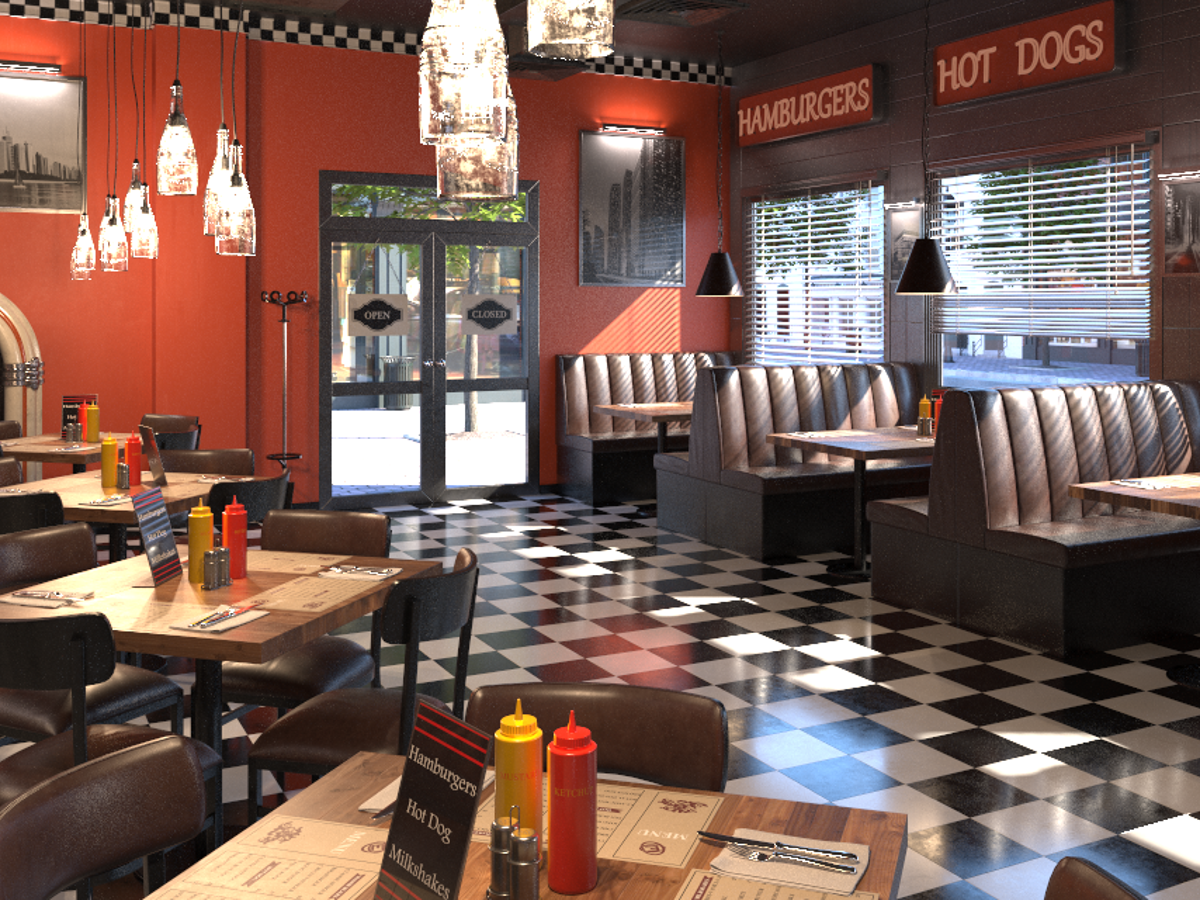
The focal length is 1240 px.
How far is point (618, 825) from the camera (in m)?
1.93
